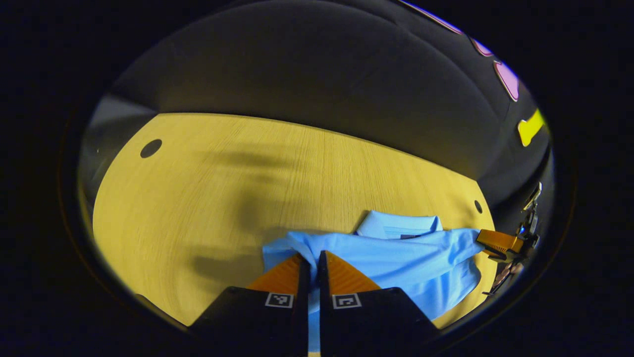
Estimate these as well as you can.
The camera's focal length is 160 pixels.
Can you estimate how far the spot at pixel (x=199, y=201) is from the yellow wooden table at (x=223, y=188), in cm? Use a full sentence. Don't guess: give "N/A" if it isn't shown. From the yellow wooden table at (x=223, y=188) to the spot at pixel (x=199, y=201) it is 3.9 cm.
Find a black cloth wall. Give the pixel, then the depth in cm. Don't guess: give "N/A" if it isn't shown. (x=307, y=74), 17.0 cm
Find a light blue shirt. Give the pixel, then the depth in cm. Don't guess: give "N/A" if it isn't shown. (x=396, y=260), 15.9 cm
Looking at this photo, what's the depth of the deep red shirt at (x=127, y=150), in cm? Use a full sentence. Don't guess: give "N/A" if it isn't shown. N/A
